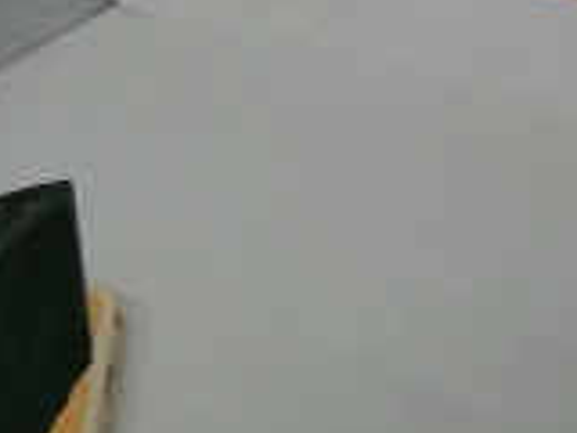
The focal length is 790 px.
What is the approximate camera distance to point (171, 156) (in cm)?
32.3

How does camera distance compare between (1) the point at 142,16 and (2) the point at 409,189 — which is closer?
(2) the point at 409,189

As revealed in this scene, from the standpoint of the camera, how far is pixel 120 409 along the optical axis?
0.231 meters

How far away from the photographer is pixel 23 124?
1.165ft

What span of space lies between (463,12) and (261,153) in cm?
14.9

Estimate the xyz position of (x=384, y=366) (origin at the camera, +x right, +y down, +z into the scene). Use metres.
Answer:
(0.028, 0.043, 0.230)

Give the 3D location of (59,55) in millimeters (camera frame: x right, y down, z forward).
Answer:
(-114, -81, 402)

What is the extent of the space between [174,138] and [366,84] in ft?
0.289

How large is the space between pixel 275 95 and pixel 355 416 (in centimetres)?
17.4

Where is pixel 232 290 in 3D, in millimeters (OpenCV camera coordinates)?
(-17, 24, 261)

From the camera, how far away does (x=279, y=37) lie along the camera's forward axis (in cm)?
39.4

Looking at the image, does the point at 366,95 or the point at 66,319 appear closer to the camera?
the point at 66,319

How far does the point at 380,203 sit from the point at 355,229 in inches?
0.63

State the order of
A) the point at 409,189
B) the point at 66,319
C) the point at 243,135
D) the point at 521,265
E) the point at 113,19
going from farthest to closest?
the point at 113,19
the point at 243,135
the point at 409,189
the point at 521,265
the point at 66,319

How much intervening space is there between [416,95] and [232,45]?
10.5 centimetres

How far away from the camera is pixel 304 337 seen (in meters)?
0.242

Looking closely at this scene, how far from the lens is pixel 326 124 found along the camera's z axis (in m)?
0.329

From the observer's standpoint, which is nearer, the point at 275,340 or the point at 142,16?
the point at 275,340

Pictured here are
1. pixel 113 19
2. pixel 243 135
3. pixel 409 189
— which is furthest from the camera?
pixel 113 19

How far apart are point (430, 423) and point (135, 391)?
3.36 inches

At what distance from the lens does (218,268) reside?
0.270 meters

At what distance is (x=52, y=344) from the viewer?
0.259 ft

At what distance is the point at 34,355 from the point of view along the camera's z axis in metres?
0.077
